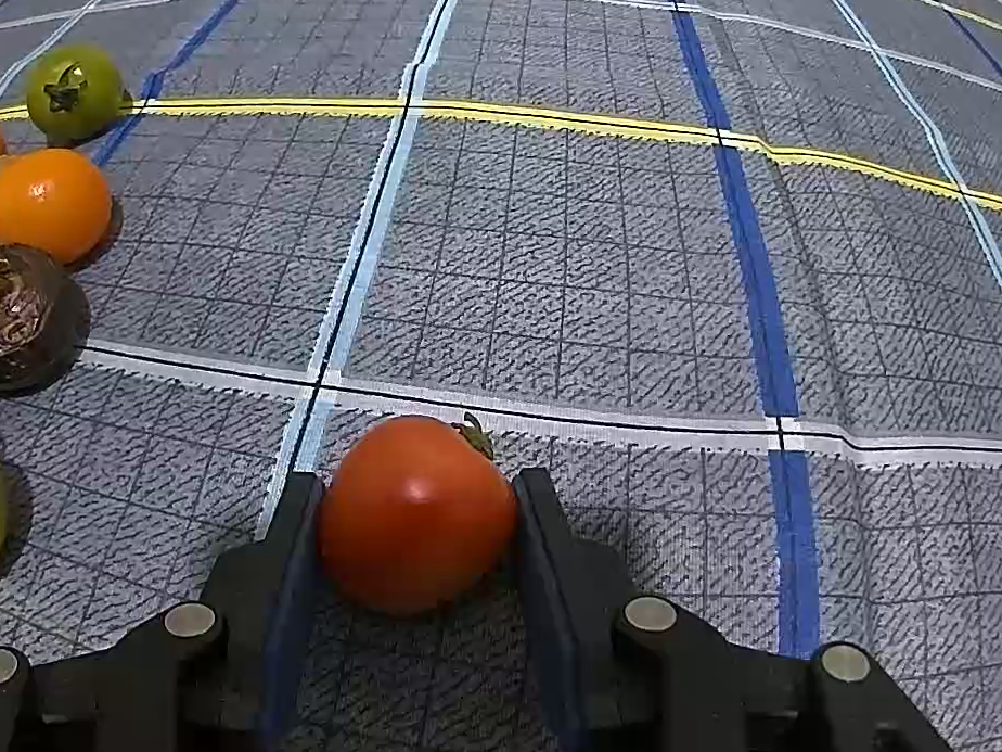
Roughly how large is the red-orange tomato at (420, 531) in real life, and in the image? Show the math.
Actual size ≈ 3.1 cm
Endpoints: (345, 455), (475, 586)
Size in pixels = sqrt((475 - 345)^2 + (586 - 455)^2) = 185 px
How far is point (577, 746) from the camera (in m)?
0.063
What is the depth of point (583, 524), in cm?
12.3
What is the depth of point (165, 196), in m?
0.192
